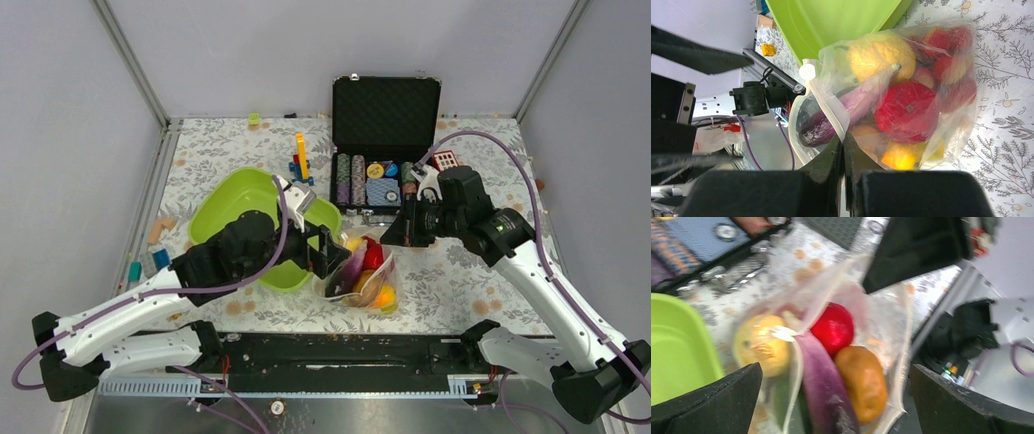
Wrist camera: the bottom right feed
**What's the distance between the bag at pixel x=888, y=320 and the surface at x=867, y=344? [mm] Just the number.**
76

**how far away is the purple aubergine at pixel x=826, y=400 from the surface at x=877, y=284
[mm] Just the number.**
113

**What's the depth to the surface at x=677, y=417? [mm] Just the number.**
71

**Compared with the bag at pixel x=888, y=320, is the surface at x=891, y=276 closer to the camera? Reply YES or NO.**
YES.

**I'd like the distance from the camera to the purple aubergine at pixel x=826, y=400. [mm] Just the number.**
231

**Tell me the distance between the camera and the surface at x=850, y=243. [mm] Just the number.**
555

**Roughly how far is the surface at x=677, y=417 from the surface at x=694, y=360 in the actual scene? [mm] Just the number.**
329

